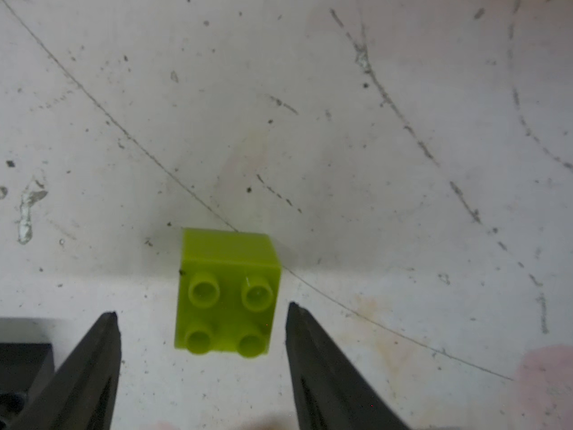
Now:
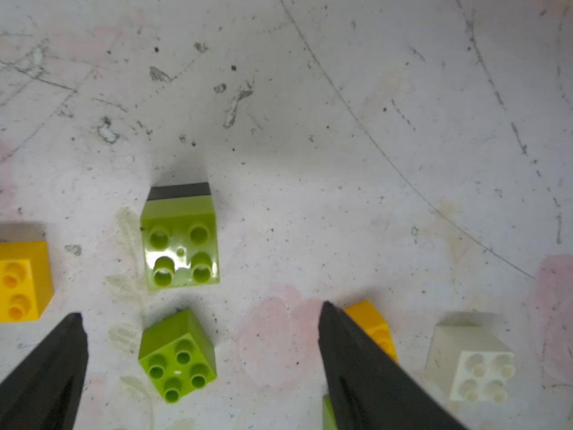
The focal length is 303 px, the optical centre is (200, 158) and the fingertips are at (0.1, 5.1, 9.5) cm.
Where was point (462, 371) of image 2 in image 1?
out of view
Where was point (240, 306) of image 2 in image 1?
out of view
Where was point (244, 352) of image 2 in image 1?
out of view
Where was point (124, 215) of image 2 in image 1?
out of view
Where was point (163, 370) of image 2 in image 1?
out of view
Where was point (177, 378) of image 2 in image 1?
out of view
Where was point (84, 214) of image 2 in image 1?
out of view
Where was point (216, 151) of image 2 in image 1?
[17, 275]
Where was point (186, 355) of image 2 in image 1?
out of view
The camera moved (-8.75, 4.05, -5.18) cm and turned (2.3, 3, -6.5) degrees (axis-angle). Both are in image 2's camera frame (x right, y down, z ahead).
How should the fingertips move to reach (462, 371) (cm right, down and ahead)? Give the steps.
Match in image 1: out of view, so can't triangulate
Depth by eye ≈ 17.3 cm
Right of the camera ≈ 15.0 cm
Down from the camera ≈ 11.4 cm
Offset = (right, down, depth) - fingertips = (15.0, 11.4, 17.3) - (0.1, 5.1, 9.5) = (14.9, 6.3, 7.8) cm
Is that point where the fingertips would close? no
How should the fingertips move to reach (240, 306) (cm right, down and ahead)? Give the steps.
Match in image 1: out of view, so can't triangulate
Depth by eye ≈ 17.8 cm
Right of the camera ≈ 2.4 cm
Down from the camera ≈ 8.1 cm
Offset = (right, down, depth) - fingertips = (2.4, 8.1, 17.8) - (0.1, 5.1, 9.5) = (2.3, 3.0, 8.3) cm
Is that point where the fingertips would close? no
